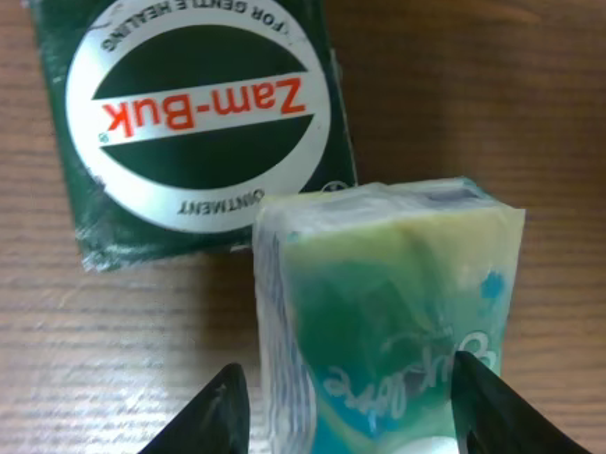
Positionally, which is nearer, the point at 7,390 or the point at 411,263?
the point at 411,263

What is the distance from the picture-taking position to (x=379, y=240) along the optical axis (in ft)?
0.267

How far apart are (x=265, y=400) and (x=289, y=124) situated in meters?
0.074

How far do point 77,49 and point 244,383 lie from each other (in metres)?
0.078

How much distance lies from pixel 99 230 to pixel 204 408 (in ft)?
0.151

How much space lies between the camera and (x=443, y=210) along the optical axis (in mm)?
84

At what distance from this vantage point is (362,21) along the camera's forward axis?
0.131 metres

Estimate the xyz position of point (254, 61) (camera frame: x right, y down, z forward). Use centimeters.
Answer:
(-1.1, -3.7, 10.3)

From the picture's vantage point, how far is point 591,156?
138 millimetres

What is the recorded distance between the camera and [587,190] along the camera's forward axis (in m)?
0.137

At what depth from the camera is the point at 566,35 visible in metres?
0.138

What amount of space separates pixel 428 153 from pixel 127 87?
82mm

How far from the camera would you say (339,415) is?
0.087 metres

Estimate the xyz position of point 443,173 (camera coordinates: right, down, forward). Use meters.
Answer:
(0.042, -0.016, 0.132)

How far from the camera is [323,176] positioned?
0.343 ft

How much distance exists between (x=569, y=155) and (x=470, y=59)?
0.144 feet

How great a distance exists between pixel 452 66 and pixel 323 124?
0.182 feet

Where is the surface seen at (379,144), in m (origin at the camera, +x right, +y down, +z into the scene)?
(0.022, -0.024, 0.131)

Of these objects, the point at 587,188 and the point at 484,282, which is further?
the point at 587,188

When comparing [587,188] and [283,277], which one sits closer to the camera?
[283,277]

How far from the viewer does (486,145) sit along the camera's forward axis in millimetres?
134
